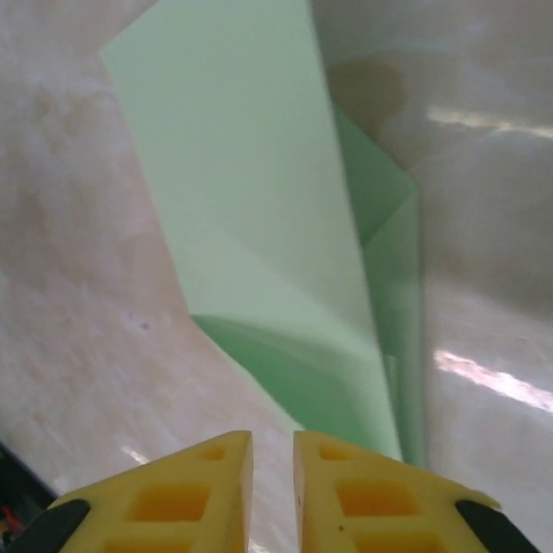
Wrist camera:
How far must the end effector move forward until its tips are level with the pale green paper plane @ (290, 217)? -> I'd say 2.6 inches.
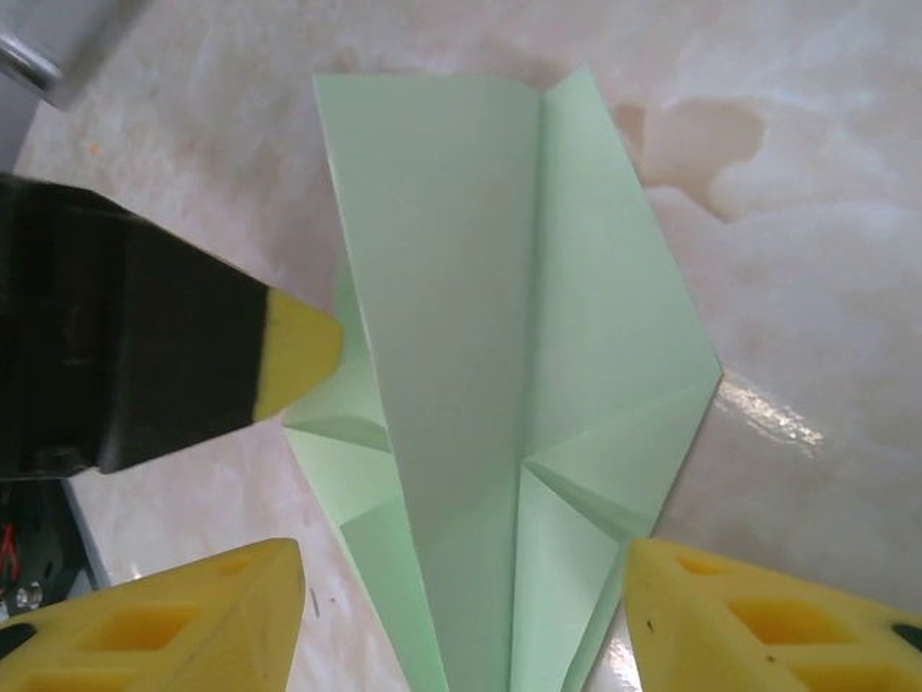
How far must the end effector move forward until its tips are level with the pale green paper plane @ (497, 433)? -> I'd say 2.1 inches.
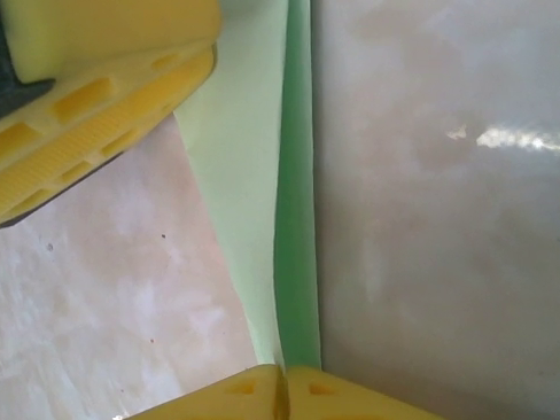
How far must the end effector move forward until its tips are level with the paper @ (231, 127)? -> I'd say 1.2 inches.
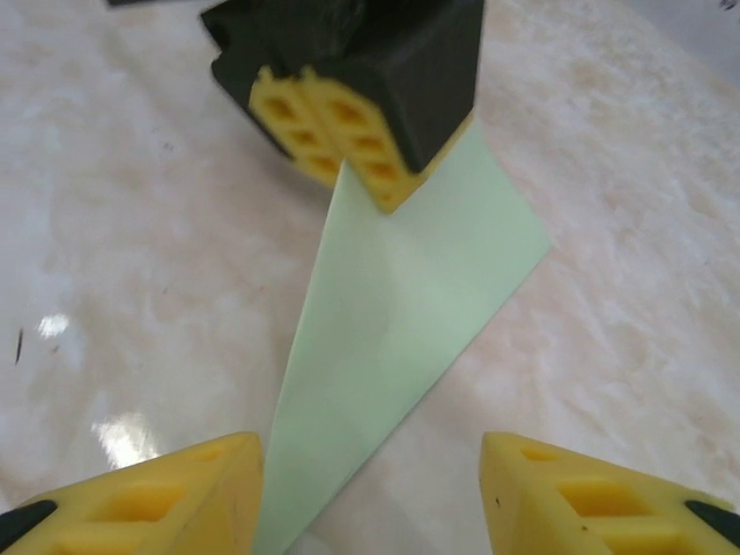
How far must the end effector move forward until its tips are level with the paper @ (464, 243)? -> I'd say 4.5 inches.
